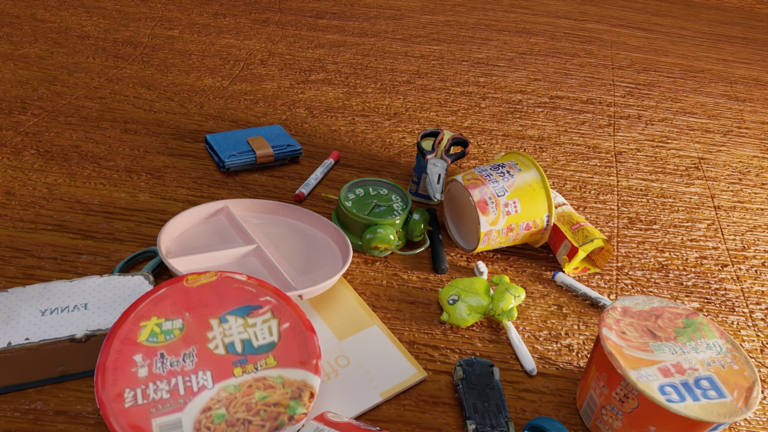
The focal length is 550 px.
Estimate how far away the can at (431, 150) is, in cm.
87.5
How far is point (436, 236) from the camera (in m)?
0.768
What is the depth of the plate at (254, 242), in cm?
67.2
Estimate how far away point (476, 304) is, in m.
0.661
